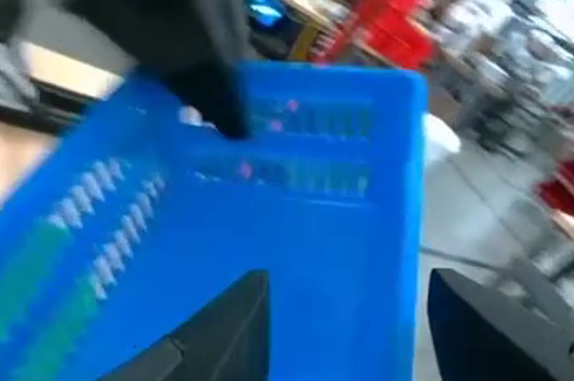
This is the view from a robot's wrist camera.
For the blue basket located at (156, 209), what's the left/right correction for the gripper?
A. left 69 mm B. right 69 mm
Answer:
A
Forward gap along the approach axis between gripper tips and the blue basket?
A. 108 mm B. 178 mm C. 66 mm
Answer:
A
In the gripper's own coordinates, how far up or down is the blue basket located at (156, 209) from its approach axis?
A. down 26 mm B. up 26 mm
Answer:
A
